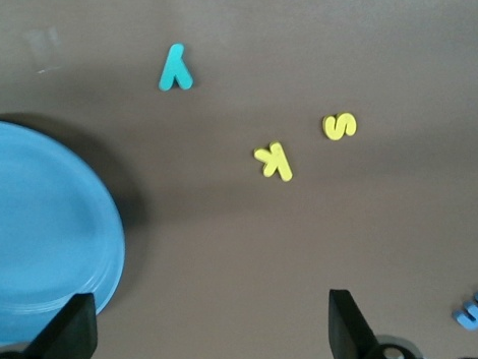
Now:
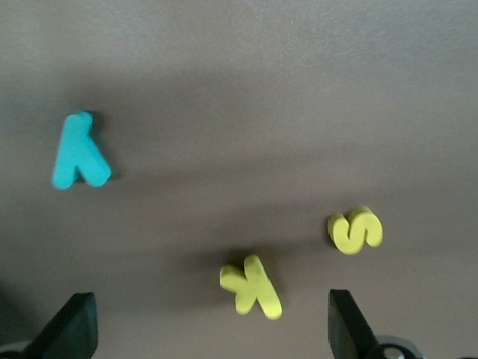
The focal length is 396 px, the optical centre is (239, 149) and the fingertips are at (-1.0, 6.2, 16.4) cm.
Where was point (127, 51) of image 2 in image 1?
[206, 8]
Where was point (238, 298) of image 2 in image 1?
[265, 166]
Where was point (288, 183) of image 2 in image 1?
[299, 94]
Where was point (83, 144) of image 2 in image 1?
[179, 63]
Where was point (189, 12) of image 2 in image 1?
out of view
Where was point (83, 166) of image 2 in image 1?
[179, 76]
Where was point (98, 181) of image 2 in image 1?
[186, 86]
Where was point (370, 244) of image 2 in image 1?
[348, 134]
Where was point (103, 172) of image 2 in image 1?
[189, 81]
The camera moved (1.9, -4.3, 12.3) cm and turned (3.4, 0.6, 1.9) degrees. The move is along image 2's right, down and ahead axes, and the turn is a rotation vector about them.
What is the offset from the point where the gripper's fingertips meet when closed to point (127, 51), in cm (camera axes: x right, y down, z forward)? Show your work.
Same point in image 1: (206, 8)
Lens distortion: small
Without the rotation = (206, 8) rotated by (-3.4, -0.6, -1.9) degrees = (198, 35)
Parallax in x = 198 − 127 = 71 px
Pixels from centre = 198 − 239 = -41 px
Depth = (focal length × move right − pixels from centre × move ahead) ÷ parallax = (396 × 1.9 − (-41) × 12.3) ÷ 71 = (752.4 − (-504.3)) ÷ 71 = 1256.7 ÷ 71 = 17.7 cm
Right of the camera = (x − centre x) × depth ÷ focal length = (127 − 239) × 17.7 ÷ 396 = -5.0 cm
Down from the camera = (y − centre y) × depth ÷ focal length = (51 − 149) × 17.7 ÷ 396 = -4.4 cm
From the fingertips = (right, down, depth) − fingertips = (-5.0, -4.4, 17.7) − (-1.0, 6.2, 16.4) = (-4.0, -10.6, 1.3) cm
Between the fingers? no
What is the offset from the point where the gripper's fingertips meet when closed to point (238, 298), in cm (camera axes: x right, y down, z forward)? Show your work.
Same point in image 1: (265, 166)
Lens distortion: small
Without the rotation = (265, 166) rotated by (-3.4, -0.6, -1.9) degrees = (262, 189)
Parallax in y = 189 − 298 = -109 px
Pixels from centre = 189 − 149 = 40 px
Depth = (focal length × move down − pixels from centre × move ahead) ÷ parallax = (396 × (-4.3) − 40 × 12.3) ÷ (-109) = (-1702.8 − 492) ÷ (-109) = -2194.8 ÷ (-109) = 20.1 cm
Right of the camera = (x − centre x) × depth ÷ focal length = (238 − 239) × 20.1 ÷ 396 = -0.1 cm
Down from the camera = (y − centre y) × depth ÷ focal length = (298 − 149) × 20.1 ÷ 396 = 7.6 cm
From the fingertips = (right, down, depth) − fingertips = (-0.1, 7.6, 20.1) − (-1.0, 6.2, 16.4) = (0.9, 1.4, 3.7) cm
Between the fingers? no
